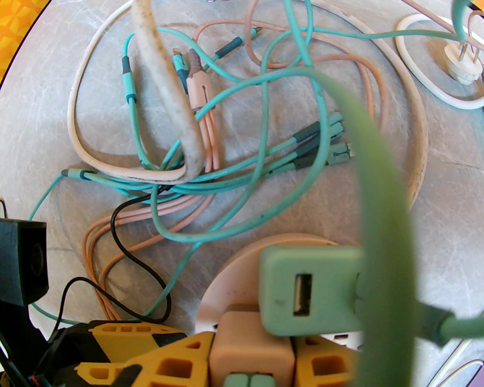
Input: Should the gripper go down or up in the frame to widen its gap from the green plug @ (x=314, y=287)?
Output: Down.
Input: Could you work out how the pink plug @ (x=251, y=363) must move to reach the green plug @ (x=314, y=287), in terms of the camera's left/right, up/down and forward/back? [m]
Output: Right: 0.02 m, then up: 0.02 m, then forward: 0.00 m.
